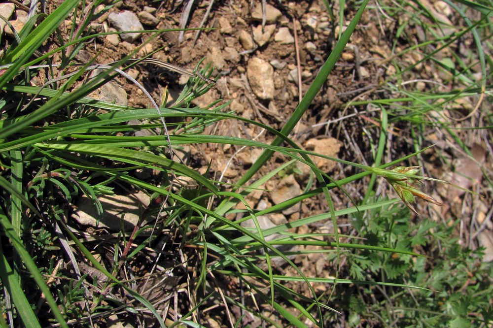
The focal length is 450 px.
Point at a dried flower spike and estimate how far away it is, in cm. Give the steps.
Pixel: (406, 184)
Edge pixels: (371, 167), (442, 206)
Apparent span = √((442 − 371)² + (206 − 167)²) = 81 px
Real span ≈ 2.6 cm
Depth = focal length × real span ÷ apparent span = 450 × 2.6 ÷ 81 = 14.4 cm
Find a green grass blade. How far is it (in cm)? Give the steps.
Pixel: (129, 158)
Edge pixels: (36, 144), (216, 186)
Apparent span = √((216 − 36)² + (186 − 144)²) = 185 px
Real span ≈ 6.4 cm
Depth = focal length × real span ÷ apparent span = 450 × 6.4 ÷ 185 = 15.6 cm
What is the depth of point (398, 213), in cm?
22.9
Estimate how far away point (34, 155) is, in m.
0.161
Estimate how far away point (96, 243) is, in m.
0.180
